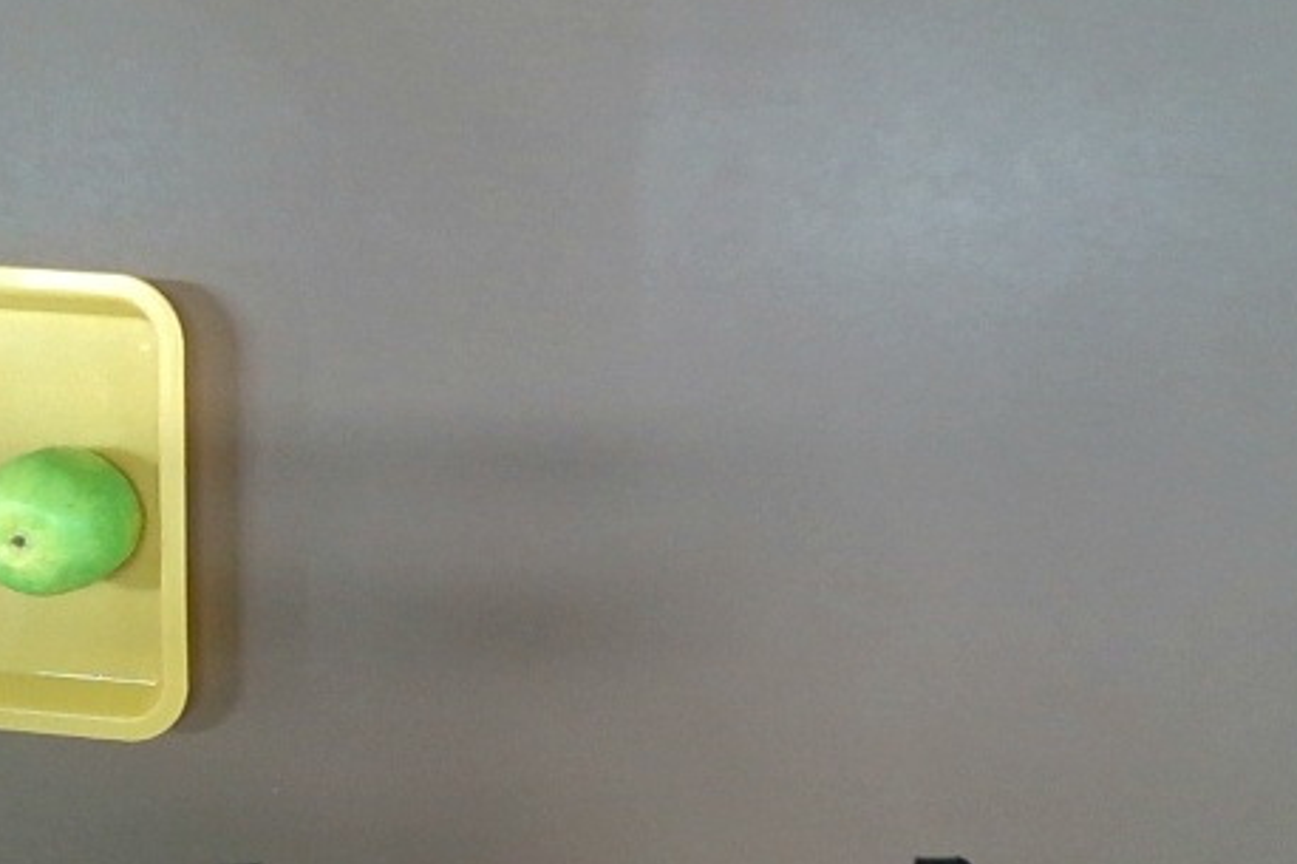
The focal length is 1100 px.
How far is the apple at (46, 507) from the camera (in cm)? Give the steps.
Actual span ≈ 7.3 cm
Edge pixels: (21, 457), (84, 584)
Span in the image = √((84 − 21)² + (584 − 457)²) = 142 px
Depth = focal length × actual span / span in the image = 1100 × 7.3 / 142 = 56.5 cm
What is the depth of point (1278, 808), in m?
0.611
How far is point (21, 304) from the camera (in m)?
0.609
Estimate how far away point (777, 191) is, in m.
0.574
